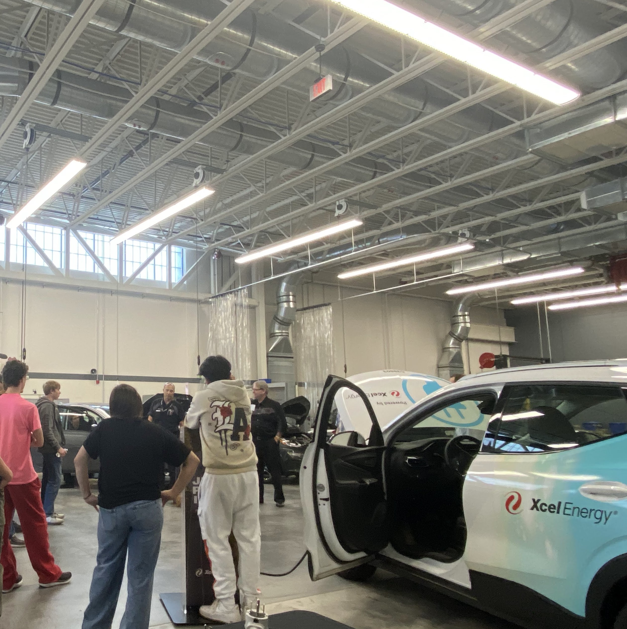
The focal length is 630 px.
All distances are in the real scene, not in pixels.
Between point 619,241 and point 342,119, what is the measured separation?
763 cm

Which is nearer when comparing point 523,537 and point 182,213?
point 523,537

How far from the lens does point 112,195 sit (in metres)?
11.2

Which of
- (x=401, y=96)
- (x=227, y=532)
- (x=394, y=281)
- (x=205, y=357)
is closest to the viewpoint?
(x=227, y=532)

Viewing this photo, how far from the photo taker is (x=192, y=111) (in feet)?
28.1

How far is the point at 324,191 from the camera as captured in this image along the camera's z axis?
11.3 m

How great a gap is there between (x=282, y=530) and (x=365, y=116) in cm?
631

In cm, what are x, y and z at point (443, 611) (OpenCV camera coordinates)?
(81, 186, 392)

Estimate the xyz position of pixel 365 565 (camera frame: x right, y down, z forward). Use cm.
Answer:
(37, 179, 448)

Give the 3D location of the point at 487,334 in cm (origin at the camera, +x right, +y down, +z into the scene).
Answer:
(605, 70, 2184)

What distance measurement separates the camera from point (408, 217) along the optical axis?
1390 centimetres

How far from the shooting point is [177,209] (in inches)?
373

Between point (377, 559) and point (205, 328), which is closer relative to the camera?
point (377, 559)

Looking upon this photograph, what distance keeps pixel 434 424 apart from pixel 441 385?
137 cm

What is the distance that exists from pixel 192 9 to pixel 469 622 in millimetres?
5536

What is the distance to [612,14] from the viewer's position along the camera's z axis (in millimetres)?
7414

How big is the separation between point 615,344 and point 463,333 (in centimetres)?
491

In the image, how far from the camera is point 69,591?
4.34 m

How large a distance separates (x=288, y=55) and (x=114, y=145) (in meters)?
4.21

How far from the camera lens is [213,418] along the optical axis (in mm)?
3723

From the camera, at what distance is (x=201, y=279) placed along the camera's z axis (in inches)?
641

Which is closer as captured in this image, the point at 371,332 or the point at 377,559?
the point at 377,559

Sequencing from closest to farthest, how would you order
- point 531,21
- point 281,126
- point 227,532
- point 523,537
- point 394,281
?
1. point 523,537
2. point 227,532
3. point 531,21
4. point 281,126
5. point 394,281
